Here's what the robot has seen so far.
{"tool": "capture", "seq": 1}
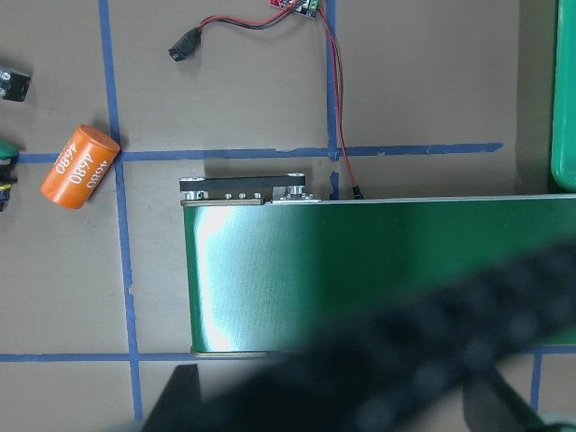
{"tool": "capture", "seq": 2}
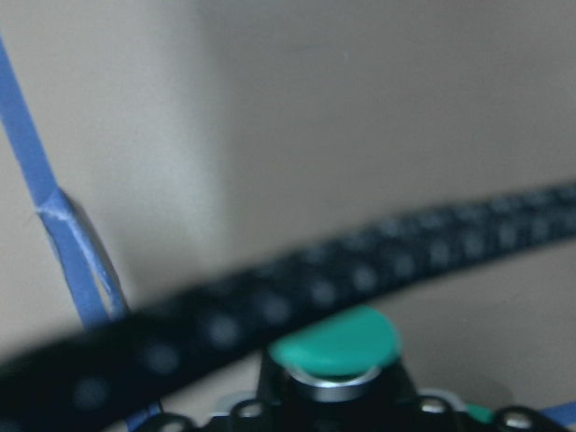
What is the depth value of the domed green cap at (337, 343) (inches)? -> 5.3 inches.
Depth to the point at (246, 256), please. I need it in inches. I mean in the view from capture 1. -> 16.6 inches.
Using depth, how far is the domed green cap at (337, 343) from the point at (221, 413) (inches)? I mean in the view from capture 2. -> 1.6 inches.
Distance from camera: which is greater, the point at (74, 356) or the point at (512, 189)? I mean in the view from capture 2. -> The point at (512, 189).
